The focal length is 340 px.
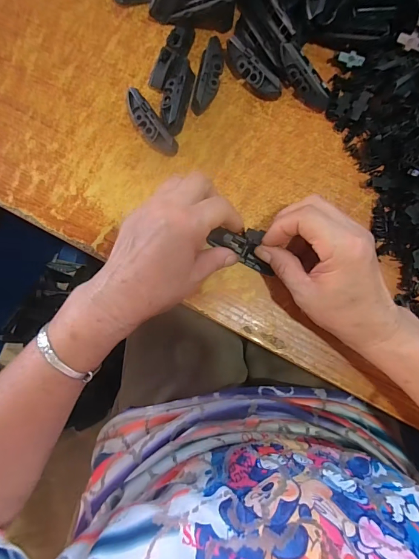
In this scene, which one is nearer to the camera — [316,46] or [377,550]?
[377,550]

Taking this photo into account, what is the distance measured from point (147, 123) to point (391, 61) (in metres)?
0.248

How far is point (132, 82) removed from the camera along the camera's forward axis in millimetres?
348

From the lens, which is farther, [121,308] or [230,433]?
[230,433]

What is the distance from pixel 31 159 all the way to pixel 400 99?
1.170 feet

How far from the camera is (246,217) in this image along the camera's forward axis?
341 mm

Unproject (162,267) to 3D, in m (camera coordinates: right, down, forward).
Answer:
(-0.034, -0.009, 0.253)

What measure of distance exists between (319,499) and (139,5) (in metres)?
0.465

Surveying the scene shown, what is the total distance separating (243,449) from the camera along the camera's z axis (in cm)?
29.5

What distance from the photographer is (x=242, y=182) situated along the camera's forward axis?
341 millimetres

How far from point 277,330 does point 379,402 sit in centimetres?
11.9

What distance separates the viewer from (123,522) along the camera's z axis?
241 millimetres

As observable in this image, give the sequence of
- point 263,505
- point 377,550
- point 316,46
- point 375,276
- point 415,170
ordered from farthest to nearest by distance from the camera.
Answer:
point 316,46
point 415,170
point 375,276
point 263,505
point 377,550

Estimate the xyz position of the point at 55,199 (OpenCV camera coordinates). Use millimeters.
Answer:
(-149, -77, 332)

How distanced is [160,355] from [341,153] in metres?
0.298

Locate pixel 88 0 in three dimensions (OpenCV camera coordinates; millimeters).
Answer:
(-124, -286, 353)

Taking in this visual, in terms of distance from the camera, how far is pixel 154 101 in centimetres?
34.5

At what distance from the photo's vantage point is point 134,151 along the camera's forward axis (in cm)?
34.1

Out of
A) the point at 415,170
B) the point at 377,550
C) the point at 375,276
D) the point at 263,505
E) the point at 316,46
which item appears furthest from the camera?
the point at 316,46

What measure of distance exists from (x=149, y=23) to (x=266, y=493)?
43.9 centimetres

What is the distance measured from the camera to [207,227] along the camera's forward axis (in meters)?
0.270

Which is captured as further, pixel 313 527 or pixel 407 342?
pixel 407 342

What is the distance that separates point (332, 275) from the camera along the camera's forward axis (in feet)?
0.829
